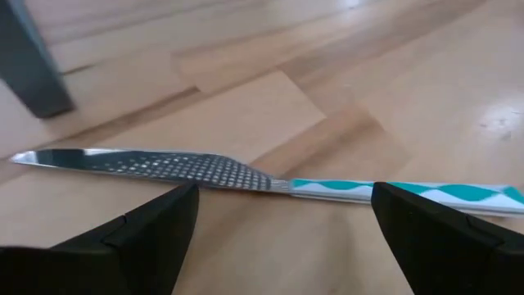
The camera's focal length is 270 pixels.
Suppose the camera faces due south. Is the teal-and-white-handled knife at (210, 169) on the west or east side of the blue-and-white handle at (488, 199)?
east

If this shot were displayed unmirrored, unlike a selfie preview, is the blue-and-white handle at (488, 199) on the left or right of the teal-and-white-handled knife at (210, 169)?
right

